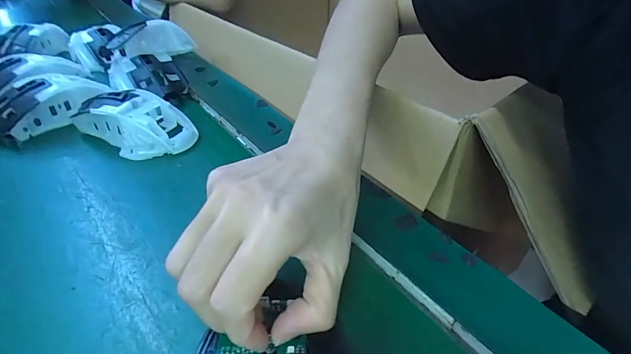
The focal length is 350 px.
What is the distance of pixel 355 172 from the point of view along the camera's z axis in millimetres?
200

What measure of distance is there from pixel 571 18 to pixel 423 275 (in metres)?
0.17

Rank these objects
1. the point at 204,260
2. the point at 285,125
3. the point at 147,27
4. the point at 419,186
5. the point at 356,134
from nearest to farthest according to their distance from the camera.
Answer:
the point at 204,260
the point at 356,134
the point at 419,186
the point at 285,125
the point at 147,27

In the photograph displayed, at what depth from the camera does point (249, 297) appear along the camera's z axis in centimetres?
14.8

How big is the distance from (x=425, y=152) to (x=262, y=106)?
0.18 m

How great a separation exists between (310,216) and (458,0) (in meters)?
0.21

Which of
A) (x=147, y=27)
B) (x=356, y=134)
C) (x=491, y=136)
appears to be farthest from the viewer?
(x=147, y=27)

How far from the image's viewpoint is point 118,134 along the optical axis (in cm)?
30.7

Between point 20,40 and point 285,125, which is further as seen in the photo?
point 20,40

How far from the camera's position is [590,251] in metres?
0.27

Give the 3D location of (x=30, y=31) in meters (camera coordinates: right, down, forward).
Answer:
(-0.347, -0.178, 0.432)

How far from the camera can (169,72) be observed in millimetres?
382

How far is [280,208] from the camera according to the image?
0.513 ft

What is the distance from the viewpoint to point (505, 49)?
257 mm

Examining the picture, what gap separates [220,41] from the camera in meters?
0.45

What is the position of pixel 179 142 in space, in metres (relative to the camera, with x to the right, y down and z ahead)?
(-0.119, -0.030, 0.311)

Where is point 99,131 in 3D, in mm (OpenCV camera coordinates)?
(-194, -41, 318)

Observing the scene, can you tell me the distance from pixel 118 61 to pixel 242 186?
30.2cm

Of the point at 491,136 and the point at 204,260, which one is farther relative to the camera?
the point at 491,136

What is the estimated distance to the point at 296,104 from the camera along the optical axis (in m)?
0.45

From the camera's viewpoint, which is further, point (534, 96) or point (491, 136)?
point (534, 96)

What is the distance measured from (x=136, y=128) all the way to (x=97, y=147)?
52 millimetres
